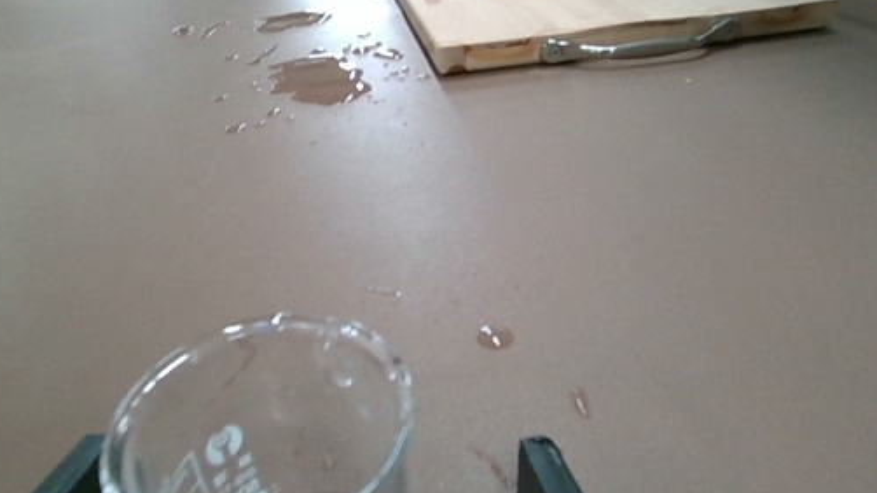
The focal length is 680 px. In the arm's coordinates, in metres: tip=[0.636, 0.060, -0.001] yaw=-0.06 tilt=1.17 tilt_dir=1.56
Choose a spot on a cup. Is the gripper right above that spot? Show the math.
Cup: at (264, 465)
Going straight down, the gripper lands at: (325, 452)
Offset right in the image ≈ -0.015 m
Offset up in the image ≈ -0.005 m
Image right, in the arm's axes = (cos(yaw), sin(yaw)) = (cos(-0.06), sin(-0.06)) = (0.998, -0.060)
Image up, in the arm's axes = (-sin(yaw), cos(yaw)) = (0.060, 0.998)
Move = offset right * image right + offset up * image up = -0.015 * (0.998, -0.060) + (-0.005) * (0.060, 0.998) = (-0.015, -0.004) m
Goal = tip + move = (0.636, 0.060) + (-0.015, -0.004) = (0.621, 0.056) m
Distance to move = sqrt((-0.015)^2 + (-0.004)^2) = 0.016 m
Lined up (within 0.02 m)? 0.016 < 0.02, so yes
